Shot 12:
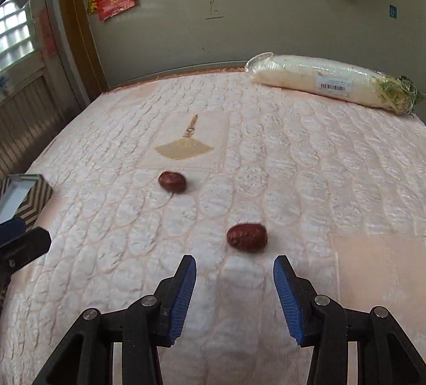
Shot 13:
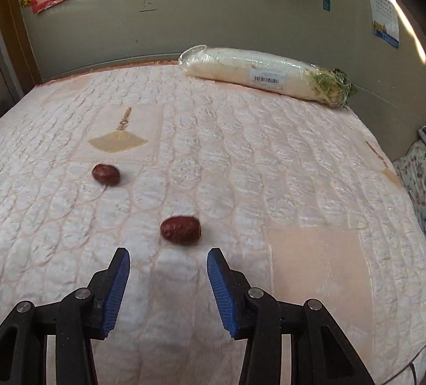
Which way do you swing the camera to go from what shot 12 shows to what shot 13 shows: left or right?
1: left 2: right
2
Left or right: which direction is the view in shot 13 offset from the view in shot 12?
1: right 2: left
1
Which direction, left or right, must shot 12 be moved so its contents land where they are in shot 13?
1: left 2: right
1
